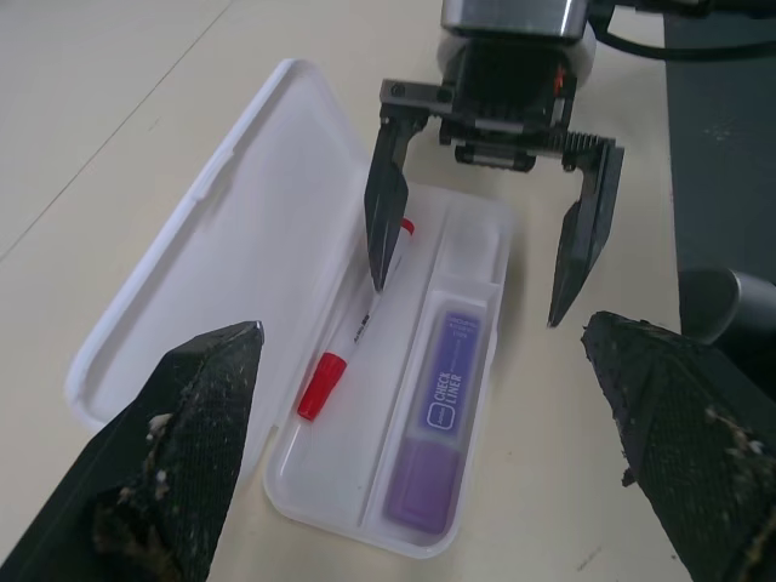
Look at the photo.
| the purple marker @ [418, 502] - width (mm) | 27 |
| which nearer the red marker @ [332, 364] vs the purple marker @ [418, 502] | purple marker |
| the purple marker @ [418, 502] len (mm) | 102 |
